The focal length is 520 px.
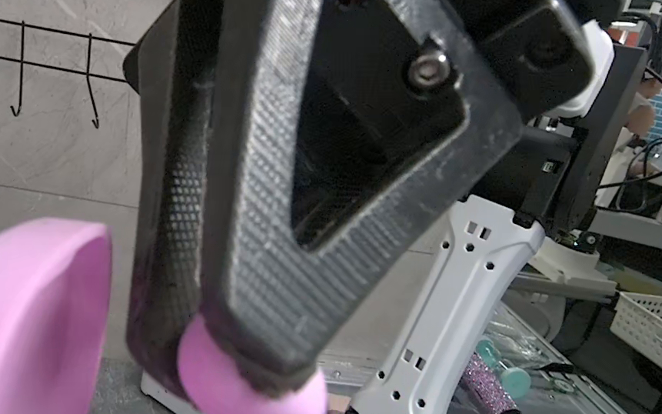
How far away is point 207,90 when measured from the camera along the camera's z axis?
9.8 centimetres

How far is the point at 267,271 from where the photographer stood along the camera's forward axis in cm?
6.4

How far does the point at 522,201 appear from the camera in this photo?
0.419 meters

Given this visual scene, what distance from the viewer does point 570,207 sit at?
411 mm

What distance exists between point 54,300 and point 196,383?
2.1 centimetres

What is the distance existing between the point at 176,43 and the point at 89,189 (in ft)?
1.897

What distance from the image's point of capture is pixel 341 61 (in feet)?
0.327

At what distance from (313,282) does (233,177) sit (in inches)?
0.65

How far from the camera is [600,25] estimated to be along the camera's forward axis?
4.70 inches

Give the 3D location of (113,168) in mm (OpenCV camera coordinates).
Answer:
(-275, -47, 606)

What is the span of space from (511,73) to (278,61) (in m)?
0.057

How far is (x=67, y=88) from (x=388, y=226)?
1.925 ft

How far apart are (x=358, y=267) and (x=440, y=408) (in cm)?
38.3

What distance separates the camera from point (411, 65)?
99mm

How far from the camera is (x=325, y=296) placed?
0.227ft

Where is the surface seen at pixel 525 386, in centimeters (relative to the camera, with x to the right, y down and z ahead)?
(26.9, 24.5, 85.0)

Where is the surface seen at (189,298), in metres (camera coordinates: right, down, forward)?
(-0.021, 0.013, 0.074)

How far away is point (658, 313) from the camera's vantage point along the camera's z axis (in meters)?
1.330
